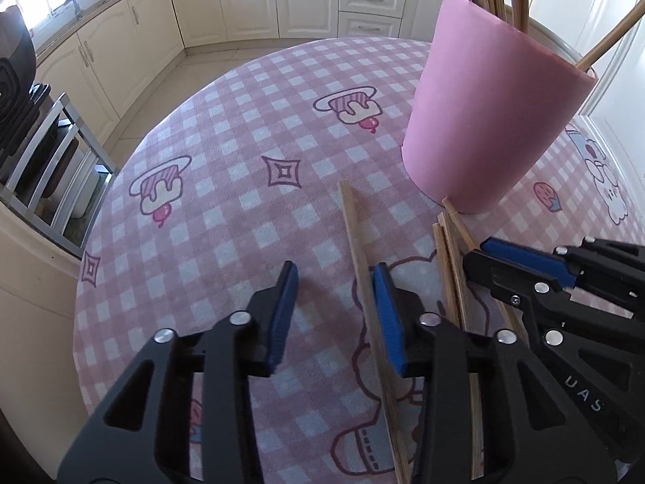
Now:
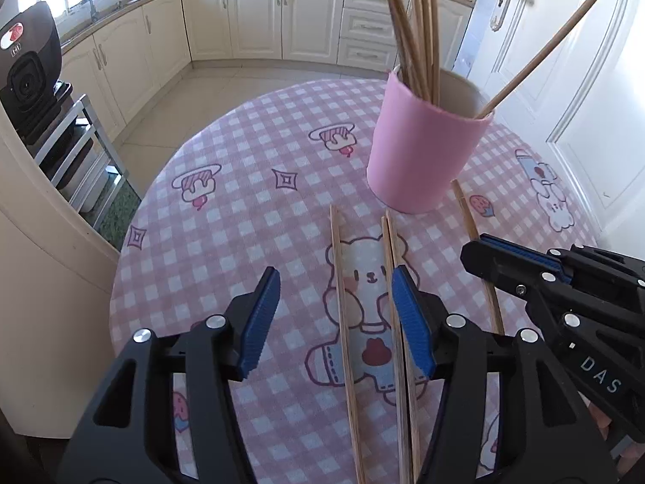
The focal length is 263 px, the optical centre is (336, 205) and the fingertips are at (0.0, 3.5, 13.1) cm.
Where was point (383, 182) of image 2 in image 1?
[435, 164]
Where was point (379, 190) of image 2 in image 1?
[425, 179]
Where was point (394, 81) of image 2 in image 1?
[462, 5]
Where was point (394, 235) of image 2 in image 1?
[455, 250]
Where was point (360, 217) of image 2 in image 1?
[401, 226]
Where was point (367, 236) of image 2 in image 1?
[413, 256]
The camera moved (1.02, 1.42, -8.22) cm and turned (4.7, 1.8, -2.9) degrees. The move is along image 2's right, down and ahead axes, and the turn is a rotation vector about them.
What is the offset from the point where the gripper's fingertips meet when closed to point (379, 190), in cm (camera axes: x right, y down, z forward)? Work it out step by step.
Match in image 1: (425, 179)
Lens distortion: too large to triangulate
Depth ≈ 23.1 cm
Right of the camera = (x − centre x) × depth ÷ focal length = (379 − 336) × 23.1 ÷ 263 = 3.8 cm
Down from the camera = (y − centre y) × depth ÷ focal length = (190 − 205) × 23.1 ÷ 263 = -1.3 cm
Offset = (right, down, depth) − fingertips = (3.8, -1.3, 23.1) − (0.0, 3.5, 13.1) = (3.8, -4.8, 10.0) cm
Would the fingertips close on that exact spot? no
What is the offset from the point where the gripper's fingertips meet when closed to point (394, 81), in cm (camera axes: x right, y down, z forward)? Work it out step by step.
Match in image 1: (462, 5)
Lens distortion: too large to triangulate
Depth ≈ 15.9 cm
Right of the camera ≈ 3.9 cm
Down from the camera ≈ -8.3 cm
Offset = (right, down, depth) − fingertips = (3.9, -8.3, 15.9) − (0.0, 3.5, 13.1) = (3.9, -11.8, 2.8) cm
Would the fingertips close on that exact spot? no
